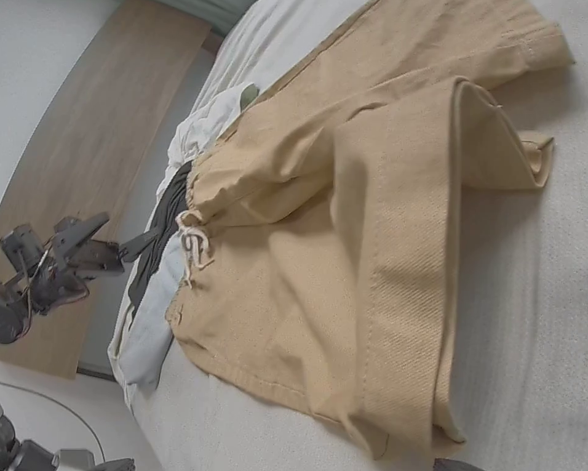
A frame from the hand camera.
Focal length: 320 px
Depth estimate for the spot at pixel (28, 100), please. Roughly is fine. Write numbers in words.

nine hundred twenty millimetres

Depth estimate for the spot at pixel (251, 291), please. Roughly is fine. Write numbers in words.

two hundred ninety-six millimetres

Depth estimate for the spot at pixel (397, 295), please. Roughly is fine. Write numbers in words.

one hundred nine millimetres

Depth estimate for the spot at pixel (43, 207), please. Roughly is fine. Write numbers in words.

eight hundred fifty-five millimetres

